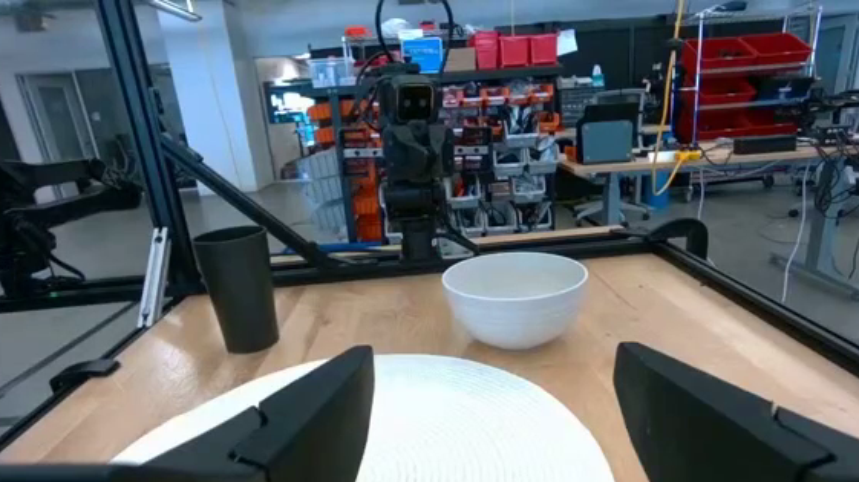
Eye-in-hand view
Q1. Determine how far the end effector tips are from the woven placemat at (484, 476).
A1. ~0.254 m.

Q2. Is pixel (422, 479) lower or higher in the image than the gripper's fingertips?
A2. Lower.

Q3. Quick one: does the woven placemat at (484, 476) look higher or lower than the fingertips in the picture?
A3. Lower.

